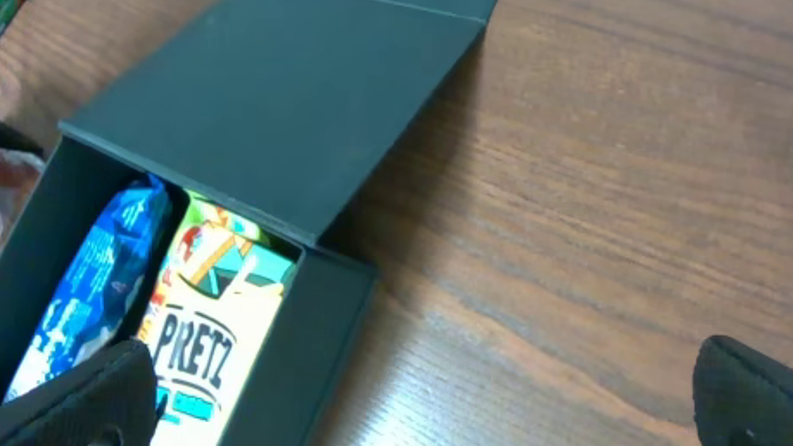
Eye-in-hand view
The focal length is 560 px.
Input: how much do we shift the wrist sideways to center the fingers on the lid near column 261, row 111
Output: 9.0 centimetres left, roughly.
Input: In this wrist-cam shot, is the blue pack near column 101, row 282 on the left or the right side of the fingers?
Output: Should be left.
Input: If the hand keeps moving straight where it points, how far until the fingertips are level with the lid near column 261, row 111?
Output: Approx. 23.5 centimetres.
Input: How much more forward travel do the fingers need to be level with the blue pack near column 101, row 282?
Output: About 21.4 centimetres.
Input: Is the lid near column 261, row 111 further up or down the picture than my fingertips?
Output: The lid near column 261, row 111 is further up in the picture.
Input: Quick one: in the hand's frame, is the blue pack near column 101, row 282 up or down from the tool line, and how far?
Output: The gripper should go 13.2 centimetres down.
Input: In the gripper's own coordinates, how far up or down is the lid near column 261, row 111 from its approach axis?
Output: It's 2.8 centimetres down in the gripper's frame.
